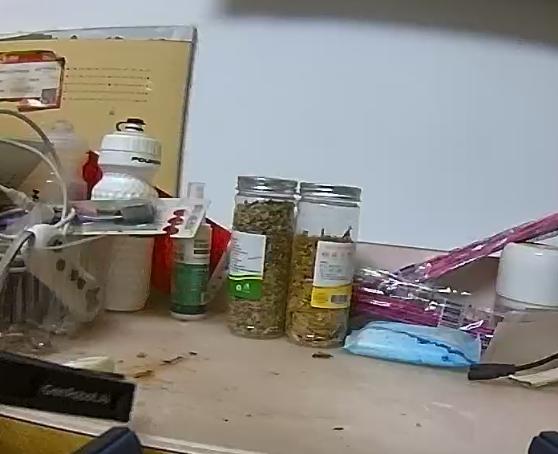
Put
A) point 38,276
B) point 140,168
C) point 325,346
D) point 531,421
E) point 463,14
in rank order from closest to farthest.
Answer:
point 531,421 < point 38,276 < point 325,346 < point 140,168 < point 463,14

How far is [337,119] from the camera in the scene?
702 mm

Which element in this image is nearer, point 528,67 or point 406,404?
point 406,404

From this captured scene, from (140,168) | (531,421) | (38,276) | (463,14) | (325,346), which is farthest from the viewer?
(463,14)

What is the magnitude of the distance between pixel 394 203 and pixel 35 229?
422 millimetres

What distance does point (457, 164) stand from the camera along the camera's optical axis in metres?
0.684

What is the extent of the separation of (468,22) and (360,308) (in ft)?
1.231

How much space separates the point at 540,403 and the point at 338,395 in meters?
0.160

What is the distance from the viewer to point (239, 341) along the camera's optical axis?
537mm

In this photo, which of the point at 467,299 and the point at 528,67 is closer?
the point at 467,299

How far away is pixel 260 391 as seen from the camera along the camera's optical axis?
1.339 feet

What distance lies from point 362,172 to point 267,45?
0.640 ft

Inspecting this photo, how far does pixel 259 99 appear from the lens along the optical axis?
715 millimetres

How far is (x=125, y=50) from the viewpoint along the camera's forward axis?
0.712 metres

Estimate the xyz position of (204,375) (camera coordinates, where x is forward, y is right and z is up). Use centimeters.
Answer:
(42.6, -5.6, -10.8)

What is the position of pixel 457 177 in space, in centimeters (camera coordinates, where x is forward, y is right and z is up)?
(68.5, 21.0, 6.1)

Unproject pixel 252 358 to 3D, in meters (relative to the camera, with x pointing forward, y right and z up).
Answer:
(0.485, -0.023, -0.109)

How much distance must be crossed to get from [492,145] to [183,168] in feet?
1.234

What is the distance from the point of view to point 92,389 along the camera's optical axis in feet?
0.812

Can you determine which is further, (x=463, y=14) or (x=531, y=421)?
(x=463, y=14)

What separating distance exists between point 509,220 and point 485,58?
0.655 feet

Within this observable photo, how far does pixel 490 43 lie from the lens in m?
0.668

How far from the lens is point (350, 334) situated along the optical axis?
1.803 feet
